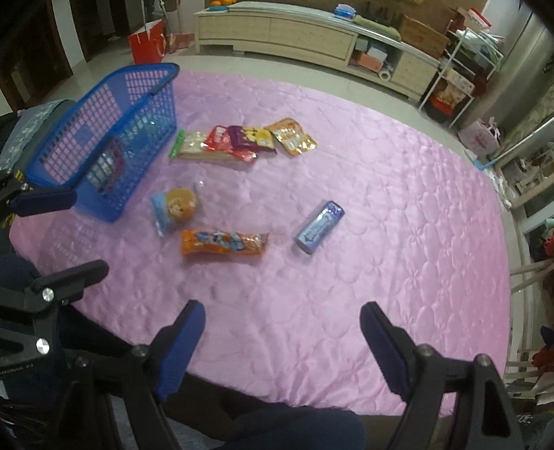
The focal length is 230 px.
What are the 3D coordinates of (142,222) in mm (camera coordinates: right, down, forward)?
(-198, -6, 298)

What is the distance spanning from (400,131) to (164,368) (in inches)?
22.59

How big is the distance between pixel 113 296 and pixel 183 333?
0.840 feet

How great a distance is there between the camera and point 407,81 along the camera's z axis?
1213 millimetres

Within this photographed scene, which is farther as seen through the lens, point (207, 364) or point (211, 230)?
point (211, 230)

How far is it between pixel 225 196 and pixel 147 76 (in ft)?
0.91

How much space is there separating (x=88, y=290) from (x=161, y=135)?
0.28 metres

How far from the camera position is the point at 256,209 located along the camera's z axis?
1.059 ft

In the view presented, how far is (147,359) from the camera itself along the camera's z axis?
6.3 centimetres

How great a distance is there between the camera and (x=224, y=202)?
0.32m

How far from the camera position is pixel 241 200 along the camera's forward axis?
0.33 m

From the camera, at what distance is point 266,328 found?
255mm

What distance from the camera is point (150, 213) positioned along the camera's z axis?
0.30 meters

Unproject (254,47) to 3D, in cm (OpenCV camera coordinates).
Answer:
(-17.2, -130.4, 129.8)

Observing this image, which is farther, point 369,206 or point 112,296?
point 369,206

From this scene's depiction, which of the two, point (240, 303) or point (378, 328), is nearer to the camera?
point (378, 328)

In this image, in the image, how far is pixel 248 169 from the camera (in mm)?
352
